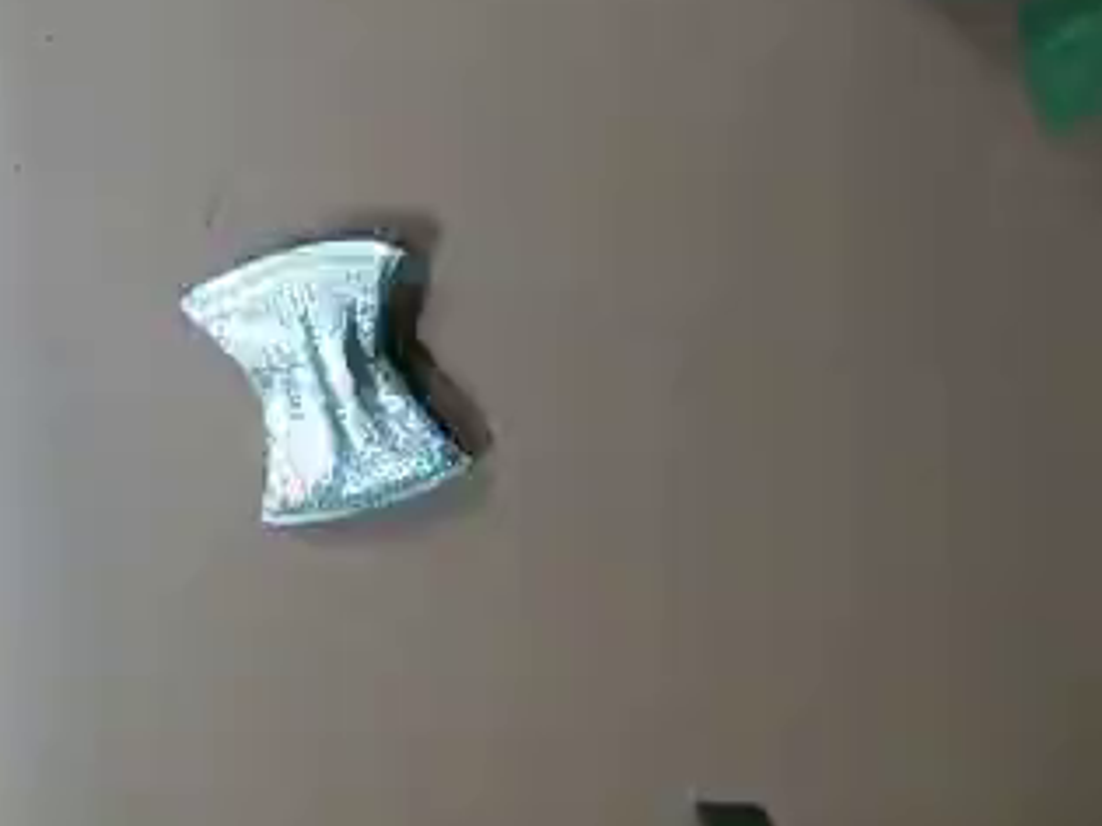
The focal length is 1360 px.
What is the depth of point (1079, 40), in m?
0.31
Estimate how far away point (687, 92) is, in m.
0.57
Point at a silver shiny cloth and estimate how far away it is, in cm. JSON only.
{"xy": [355, 446], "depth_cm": 58.0}
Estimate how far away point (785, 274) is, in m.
0.58
